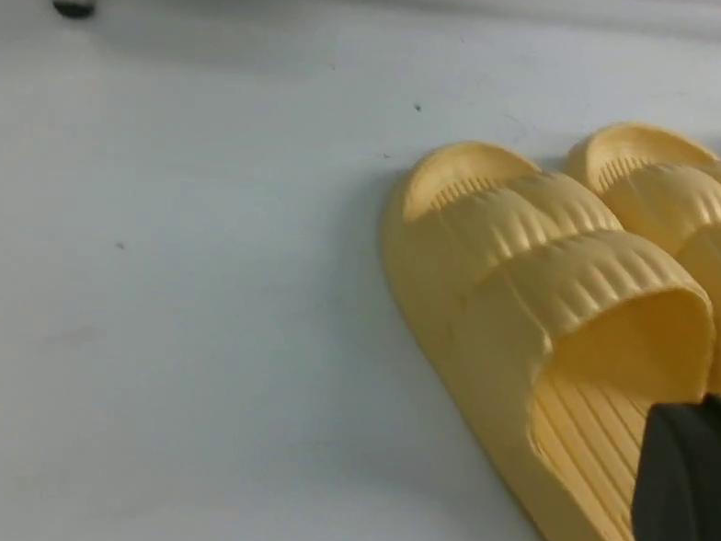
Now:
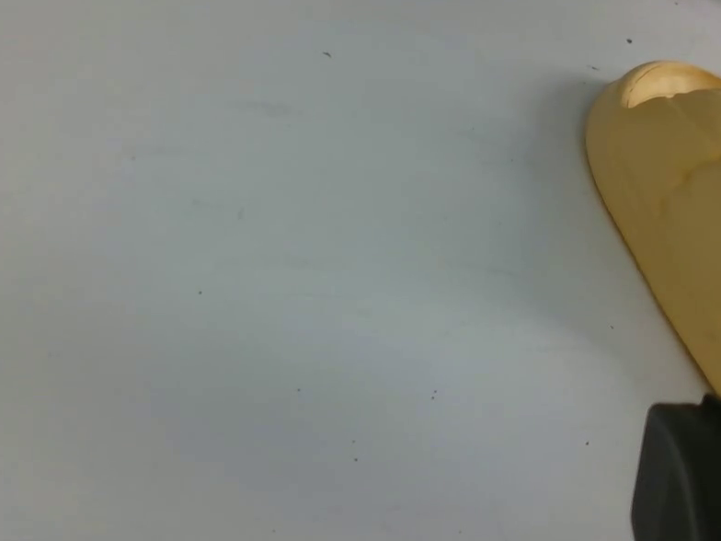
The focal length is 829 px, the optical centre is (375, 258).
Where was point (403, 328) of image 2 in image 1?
[231, 538]
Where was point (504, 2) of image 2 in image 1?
[290, 106]
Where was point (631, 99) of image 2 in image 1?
[411, 211]
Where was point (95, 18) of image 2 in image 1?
out of view
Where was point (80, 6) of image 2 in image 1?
out of view
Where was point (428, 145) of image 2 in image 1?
[233, 317]
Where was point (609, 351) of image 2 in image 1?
[424, 484]
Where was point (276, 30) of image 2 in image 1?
[66, 237]
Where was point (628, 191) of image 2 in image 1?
[421, 313]
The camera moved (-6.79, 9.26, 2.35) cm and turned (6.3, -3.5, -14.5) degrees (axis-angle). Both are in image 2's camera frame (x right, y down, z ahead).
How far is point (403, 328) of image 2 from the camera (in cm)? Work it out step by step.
Same point in image 1: (231, 538)
Lens distortion: small
With the camera's turn undone = (231, 538) rotated by (-6.3, 3.5, 14.5) degrees = (198, 598)
Parallax in y = 598 - 328 = 270 px
Pixels from centre = 598 - 258 = 340 px
Depth = (focal length * move down - pixels from centre * move ahead) / parallax = (829 * 9.26 - 340 * 2.35) / 270 = (7676.54 - 799) / 270 = 6877.54 / 270 = 25.5 cm
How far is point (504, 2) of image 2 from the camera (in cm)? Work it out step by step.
Same point in image 1: (290, 106)
Lens distortion: small
With the camera's turn undone = (290, 106) rotated by (-6.3, 3.5, 14.5) degrees = (370, 188)
Parallax in y = 188 - 2 = 186 px
Pixels from centre = 188 - 258 = -70 px
Depth = (focal length * move down - pixels from centre * move ahead) / parallax = (829 * 9.26 - (-70) * 2.35) / 186 = (7676.54 - (-164.5)) / 186 = 7841.04 / 186 = 42.2 cm
